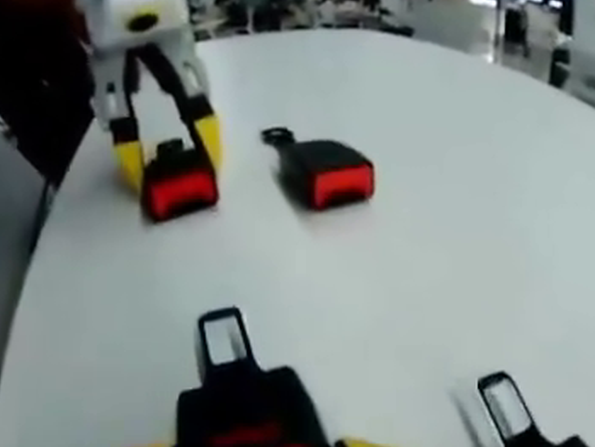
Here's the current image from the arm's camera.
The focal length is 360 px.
Prompt: Give me the range from the camera to the surface at x=123, y=265. In cm, please.
Response: From the viewpoint of this photo, the surface at x=123, y=265 is 20.6 centimeters away.

Prompt: From where the camera sits, does the surface at x=94, y=45 lie nearer than the surface at x=339, y=5? (yes/no)
Response: yes

Prompt: Check which of the surface at x=12, y=242 and the surface at x=405, y=332 is farther from the camera.
Response: When the surface at x=12, y=242 and the surface at x=405, y=332 are compared by camera distance, the farther is the surface at x=12, y=242.

Prompt: So how far is the surface at x=493, y=322 from the surface at x=12, y=242? In cm, please.
Response: distance from the surface at x=493, y=322 to the surface at x=12, y=242 is roughly 34.1 centimeters

Prompt: Straight-line distance, the surface at x=303, y=111 to the surface at x=123, y=265? In cm, please.
Response: A straight line from the surface at x=303, y=111 to the surface at x=123, y=265 would be 30.5 centimeters long.

Prompt: What is the depth value of the surface at x=493, y=322? In cm, please.
Response: The surface at x=493, y=322 has a depth from the camera of 16.5 centimeters.

